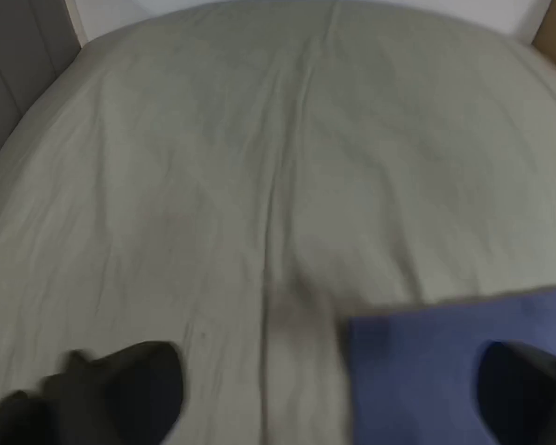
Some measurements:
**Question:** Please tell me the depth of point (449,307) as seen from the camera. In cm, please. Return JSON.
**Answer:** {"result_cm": 13.6}

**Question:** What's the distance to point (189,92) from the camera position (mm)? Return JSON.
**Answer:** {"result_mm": 281}

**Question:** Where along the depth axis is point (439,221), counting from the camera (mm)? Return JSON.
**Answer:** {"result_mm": 170}

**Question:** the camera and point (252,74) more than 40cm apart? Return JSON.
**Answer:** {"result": false}

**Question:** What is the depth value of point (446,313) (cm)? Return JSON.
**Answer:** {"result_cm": 13.3}

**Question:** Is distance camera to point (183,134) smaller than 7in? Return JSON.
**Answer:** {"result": false}

